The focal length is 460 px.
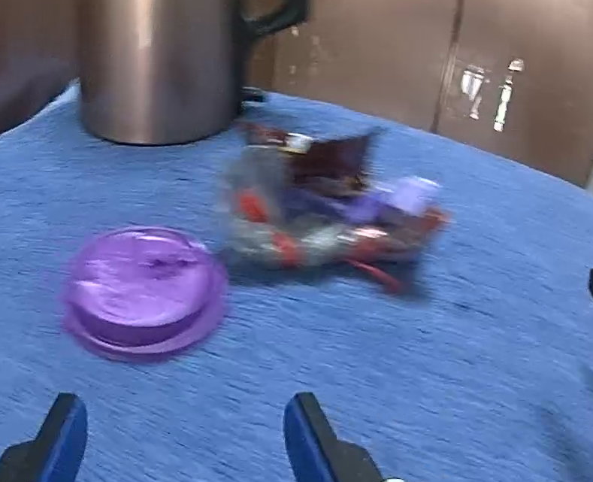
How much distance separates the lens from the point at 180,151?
352 mm

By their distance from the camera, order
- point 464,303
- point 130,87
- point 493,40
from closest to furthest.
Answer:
point 464,303, point 130,87, point 493,40

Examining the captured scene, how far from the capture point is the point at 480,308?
0.856ft

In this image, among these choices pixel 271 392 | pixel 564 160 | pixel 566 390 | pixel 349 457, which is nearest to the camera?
pixel 349 457

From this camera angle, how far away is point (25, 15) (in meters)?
0.390

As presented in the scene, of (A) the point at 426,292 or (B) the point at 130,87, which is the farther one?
(B) the point at 130,87

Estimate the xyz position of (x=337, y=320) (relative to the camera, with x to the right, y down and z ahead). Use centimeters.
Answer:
(2.2, 4.0, 23.6)

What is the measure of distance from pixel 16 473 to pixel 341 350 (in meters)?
0.171

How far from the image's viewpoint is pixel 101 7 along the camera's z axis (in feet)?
0.984

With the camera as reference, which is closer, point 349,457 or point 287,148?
point 349,457

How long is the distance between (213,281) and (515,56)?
3.456 ft

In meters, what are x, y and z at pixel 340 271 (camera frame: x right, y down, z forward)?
(0.026, 0.017, 0.267)

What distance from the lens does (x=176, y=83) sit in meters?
0.346

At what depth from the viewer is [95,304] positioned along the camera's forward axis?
19.7cm

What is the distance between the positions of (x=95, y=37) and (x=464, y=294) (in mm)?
325

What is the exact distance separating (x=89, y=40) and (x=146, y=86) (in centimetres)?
6.4

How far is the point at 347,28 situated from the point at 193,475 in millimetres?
1124

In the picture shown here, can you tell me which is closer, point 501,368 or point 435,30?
point 501,368

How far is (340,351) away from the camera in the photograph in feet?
0.723

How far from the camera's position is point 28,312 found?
204 millimetres

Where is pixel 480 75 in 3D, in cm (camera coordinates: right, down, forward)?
(47.3, -40.5, 103.1)

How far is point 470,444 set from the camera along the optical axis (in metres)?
0.188

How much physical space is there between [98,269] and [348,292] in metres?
0.133
